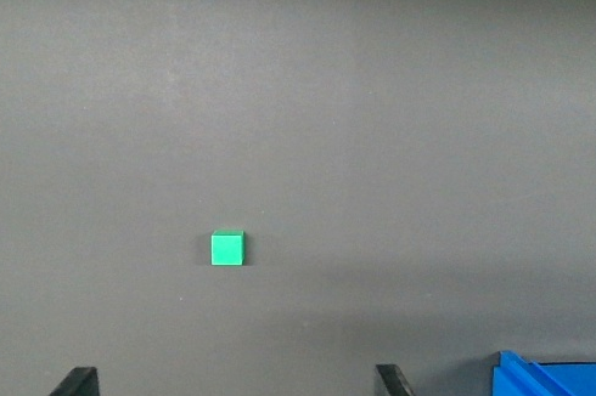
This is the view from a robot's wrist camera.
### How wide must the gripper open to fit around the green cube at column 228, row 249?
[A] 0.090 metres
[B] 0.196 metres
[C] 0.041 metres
[C] 0.041 metres

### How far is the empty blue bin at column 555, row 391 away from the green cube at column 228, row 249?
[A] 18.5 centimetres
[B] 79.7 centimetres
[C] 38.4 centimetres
[C] 38.4 centimetres

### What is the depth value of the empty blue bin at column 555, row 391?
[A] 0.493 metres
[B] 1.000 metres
[A] 0.493 metres

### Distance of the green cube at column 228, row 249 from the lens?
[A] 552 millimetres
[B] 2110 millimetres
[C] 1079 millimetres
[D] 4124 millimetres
[A] 552 millimetres

